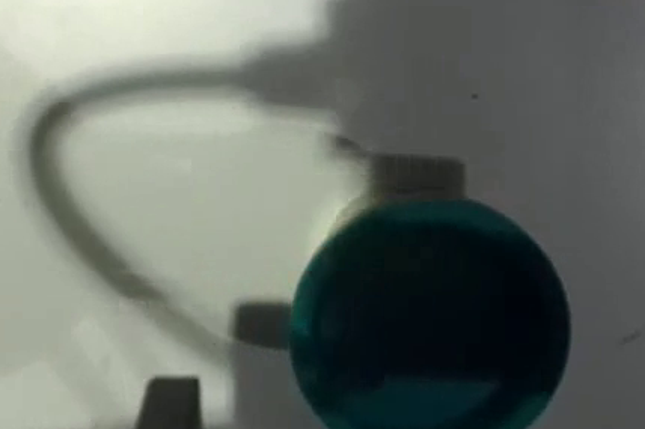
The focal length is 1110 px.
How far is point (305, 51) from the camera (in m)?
0.24
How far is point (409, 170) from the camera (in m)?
0.25
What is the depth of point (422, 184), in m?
0.25
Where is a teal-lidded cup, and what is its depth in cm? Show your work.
Pixel: (431, 306)
Opposite edges: (288, 331), (568, 331)
Apparent size = 568 - 288 = 280 px
True size ~ 5.1 cm
Distance = focal length * true size / apparent size = 1110 * 5.1 / 280 = 20.2 cm
